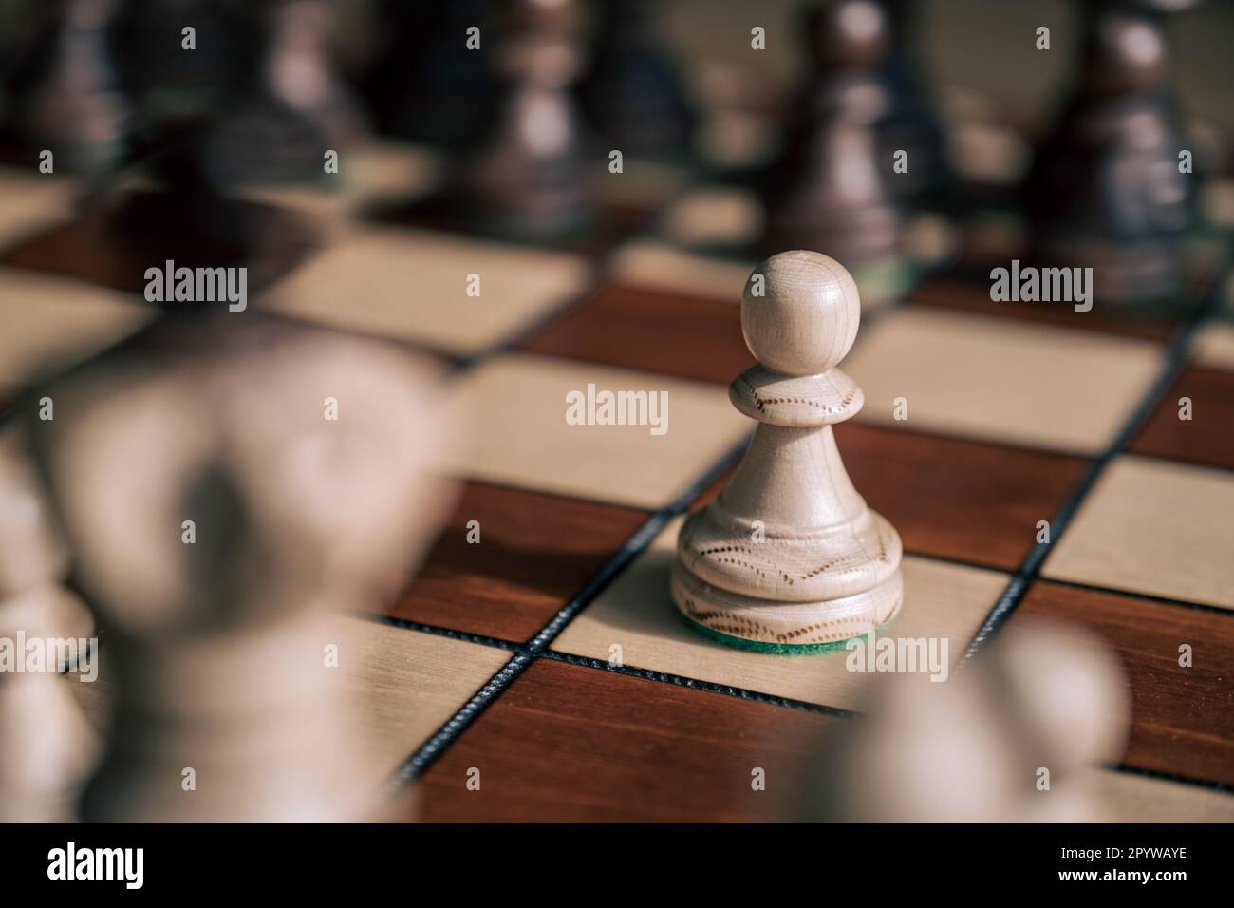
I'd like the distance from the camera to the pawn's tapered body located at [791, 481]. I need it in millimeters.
306 mm
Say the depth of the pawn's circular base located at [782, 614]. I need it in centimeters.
30.3 cm
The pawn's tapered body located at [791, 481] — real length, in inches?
1.8 in
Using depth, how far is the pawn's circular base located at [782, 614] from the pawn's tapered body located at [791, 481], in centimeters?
1.6 cm
